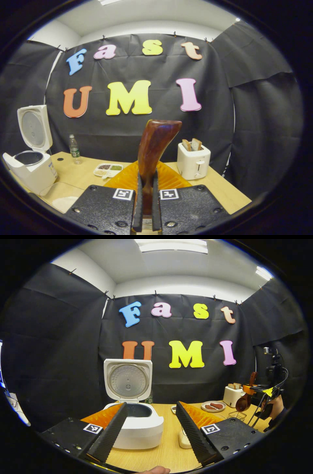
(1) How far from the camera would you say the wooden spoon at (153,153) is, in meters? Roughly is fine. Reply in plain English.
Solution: Depth: 0.09 m.
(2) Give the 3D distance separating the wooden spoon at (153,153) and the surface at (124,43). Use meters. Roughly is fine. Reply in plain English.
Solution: Around 1.19 m.
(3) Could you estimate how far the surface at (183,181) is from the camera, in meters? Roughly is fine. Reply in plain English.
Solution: 0.08 m or so.
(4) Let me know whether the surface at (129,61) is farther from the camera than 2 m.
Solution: no
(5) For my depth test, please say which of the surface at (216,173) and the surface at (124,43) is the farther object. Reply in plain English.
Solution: It would be the surface at (124,43).
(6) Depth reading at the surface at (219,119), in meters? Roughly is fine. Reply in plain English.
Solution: It's about 0.78 m away.
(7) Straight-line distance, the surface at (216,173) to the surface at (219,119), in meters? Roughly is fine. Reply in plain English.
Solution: Best guess: 0.53 m.
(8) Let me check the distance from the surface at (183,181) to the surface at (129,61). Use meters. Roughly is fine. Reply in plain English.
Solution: 0.99 m
